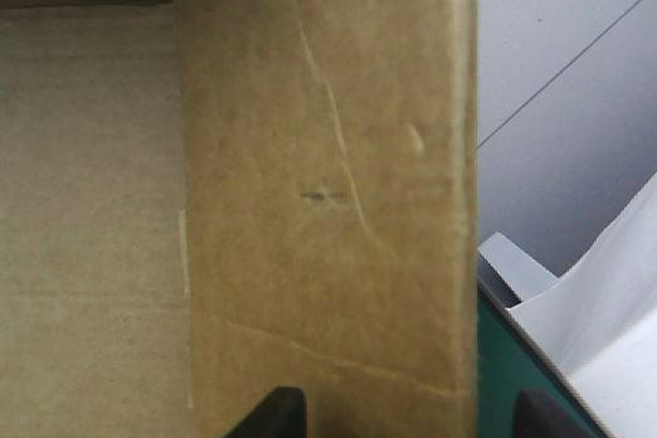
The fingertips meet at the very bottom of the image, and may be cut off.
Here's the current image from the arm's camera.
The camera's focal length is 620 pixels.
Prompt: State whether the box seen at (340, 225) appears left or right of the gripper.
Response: left

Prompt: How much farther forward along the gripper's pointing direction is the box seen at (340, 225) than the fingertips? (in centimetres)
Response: 1.5

